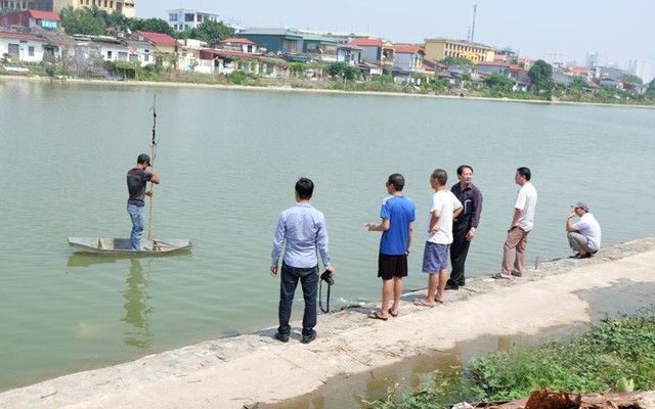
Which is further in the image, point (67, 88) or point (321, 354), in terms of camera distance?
point (67, 88)

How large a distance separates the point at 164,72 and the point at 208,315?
71.2 meters

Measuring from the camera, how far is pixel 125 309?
30.0 feet

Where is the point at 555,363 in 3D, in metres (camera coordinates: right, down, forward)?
(2.11, 1.47, 6.09)

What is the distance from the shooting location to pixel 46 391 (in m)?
5.46

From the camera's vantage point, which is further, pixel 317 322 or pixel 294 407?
pixel 317 322

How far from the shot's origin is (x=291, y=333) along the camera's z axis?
716 cm

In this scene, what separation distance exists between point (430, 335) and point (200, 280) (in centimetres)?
455

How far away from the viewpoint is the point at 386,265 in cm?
747

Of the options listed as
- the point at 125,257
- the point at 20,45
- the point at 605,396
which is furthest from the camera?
the point at 20,45

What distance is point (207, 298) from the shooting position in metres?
9.68

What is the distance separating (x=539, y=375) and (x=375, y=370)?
59.1 inches

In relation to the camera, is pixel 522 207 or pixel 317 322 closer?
pixel 317 322

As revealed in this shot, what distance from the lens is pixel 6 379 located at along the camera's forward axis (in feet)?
22.4

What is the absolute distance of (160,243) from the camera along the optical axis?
38.4 ft

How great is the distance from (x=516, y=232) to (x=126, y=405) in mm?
6266

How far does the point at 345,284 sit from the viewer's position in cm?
1081

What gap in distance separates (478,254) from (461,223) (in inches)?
189

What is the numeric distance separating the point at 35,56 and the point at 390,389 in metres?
73.1

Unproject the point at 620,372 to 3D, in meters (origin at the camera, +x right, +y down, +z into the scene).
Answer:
(2.67, 1.54, 6.00)

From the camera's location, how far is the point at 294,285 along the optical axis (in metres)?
6.80

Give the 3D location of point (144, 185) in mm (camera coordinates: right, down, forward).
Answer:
(-3058, -317, 11016)

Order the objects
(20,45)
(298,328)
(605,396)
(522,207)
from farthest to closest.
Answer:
1. (20,45)
2. (522,207)
3. (298,328)
4. (605,396)
